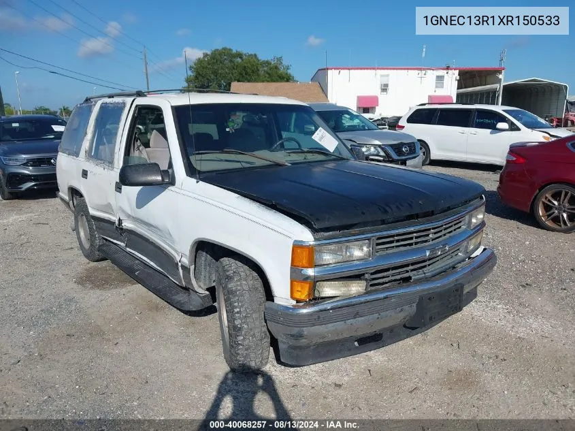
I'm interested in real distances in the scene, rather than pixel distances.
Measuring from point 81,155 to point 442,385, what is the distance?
4440 mm

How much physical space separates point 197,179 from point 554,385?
285cm

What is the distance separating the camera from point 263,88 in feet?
143

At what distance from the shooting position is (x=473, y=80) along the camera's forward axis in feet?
157

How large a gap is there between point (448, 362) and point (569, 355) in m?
0.93

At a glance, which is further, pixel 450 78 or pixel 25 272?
pixel 450 78

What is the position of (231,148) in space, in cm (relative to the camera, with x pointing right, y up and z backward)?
(-46, 56, -387)

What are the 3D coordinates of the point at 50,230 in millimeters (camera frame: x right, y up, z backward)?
(-3811, -241, -7488)

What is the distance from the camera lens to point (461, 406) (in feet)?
9.69

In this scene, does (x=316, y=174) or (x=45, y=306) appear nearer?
(x=316, y=174)

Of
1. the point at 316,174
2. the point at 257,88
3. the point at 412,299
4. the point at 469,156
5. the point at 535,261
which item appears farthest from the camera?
the point at 257,88

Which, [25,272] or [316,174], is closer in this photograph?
[316,174]

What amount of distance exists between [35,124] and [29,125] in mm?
128

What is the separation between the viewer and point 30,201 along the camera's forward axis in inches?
394

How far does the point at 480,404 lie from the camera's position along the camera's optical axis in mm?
2975

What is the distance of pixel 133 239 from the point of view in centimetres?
435

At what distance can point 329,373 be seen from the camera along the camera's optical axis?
11.0ft

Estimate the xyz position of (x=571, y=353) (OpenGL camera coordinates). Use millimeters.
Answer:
(2143, -1041, -3506)

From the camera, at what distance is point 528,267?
527cm

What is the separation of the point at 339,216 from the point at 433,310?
903 millimetres

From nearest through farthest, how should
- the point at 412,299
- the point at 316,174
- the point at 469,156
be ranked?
the point at 412,299
the point at 316,174
the point at 469,156

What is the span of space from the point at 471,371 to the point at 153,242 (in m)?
2.69

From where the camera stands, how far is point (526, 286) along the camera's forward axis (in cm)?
475
